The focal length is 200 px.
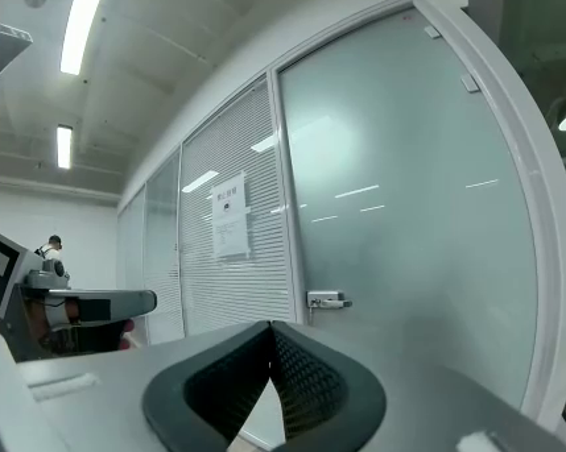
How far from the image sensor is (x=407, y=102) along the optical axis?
0.607 m

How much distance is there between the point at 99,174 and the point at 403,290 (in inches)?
214.46

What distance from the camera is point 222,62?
4.608 feet

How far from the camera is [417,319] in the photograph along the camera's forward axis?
54.5cm

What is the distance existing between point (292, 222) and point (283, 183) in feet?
0.602

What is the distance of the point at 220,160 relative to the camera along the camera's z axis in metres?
1.213

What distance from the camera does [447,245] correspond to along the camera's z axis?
0.516 meters

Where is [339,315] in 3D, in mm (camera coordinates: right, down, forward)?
(219, 343, 709)

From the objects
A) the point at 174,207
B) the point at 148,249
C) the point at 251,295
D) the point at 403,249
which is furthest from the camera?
the point at 148,249

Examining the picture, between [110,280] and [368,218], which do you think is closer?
[368,218]

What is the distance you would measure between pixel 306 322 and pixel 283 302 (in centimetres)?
13.2

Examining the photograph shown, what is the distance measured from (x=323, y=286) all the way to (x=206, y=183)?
40.07 inches

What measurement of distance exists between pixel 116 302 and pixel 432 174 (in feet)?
2.631

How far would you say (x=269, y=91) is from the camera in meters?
0.992

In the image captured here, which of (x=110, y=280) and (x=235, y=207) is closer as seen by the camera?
(x=235, y=207)

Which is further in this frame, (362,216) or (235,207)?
(235,207)

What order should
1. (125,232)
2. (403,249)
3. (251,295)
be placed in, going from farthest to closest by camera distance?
(125,232)
(251,295)
(403,249)

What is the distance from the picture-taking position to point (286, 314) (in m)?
0.811

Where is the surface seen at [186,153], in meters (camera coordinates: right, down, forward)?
(-0.831, -0.634, 1.569)

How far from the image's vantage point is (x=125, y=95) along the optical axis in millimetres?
2198

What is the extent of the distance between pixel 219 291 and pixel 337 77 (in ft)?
4.240

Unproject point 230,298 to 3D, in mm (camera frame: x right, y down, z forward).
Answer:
(-292, 403, 1042)

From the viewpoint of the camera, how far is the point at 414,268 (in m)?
0.572
